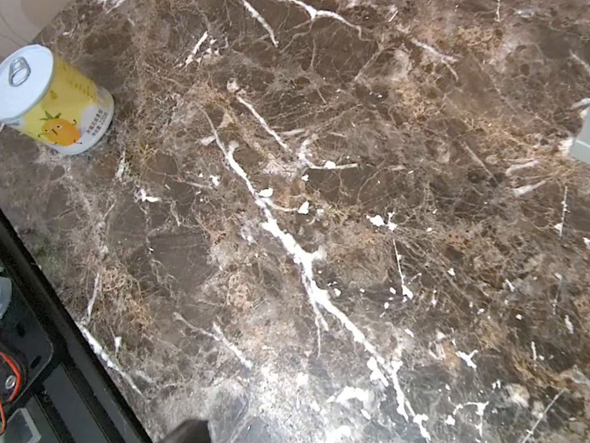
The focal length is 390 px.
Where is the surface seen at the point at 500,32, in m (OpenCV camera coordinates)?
(0.169, -0.147, 0.291)

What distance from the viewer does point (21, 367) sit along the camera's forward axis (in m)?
0.384

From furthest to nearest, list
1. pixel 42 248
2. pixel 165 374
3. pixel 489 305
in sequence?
pixel 42 248 → pixel 165 374 → pixel 489 305

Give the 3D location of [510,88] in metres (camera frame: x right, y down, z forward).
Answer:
(0.167, -0.098, 0.273)

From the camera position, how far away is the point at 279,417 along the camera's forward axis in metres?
0.284

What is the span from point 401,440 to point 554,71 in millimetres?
272

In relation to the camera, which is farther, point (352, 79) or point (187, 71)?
point (187, 71)

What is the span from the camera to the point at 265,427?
0.941ft

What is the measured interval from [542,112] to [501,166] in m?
0.051

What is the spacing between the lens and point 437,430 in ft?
0.763

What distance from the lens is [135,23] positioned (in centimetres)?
50.0

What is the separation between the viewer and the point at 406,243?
27.7 centimetres

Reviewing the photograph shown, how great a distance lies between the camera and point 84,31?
0.536 meters

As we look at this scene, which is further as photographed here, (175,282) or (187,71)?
(187,71)

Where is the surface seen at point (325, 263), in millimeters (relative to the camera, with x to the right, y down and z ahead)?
(26, 29, 302)

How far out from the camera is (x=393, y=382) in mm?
254

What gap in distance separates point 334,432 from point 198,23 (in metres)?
0.398

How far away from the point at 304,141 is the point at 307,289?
12.0 centimetres

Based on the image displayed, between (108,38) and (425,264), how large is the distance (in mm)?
442

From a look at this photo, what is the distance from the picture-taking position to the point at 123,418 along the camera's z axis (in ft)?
1.117

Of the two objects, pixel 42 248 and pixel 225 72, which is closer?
pixel 225 72

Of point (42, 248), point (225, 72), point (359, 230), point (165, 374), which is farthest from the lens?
point (42, 248)

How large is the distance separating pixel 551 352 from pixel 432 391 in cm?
7.8
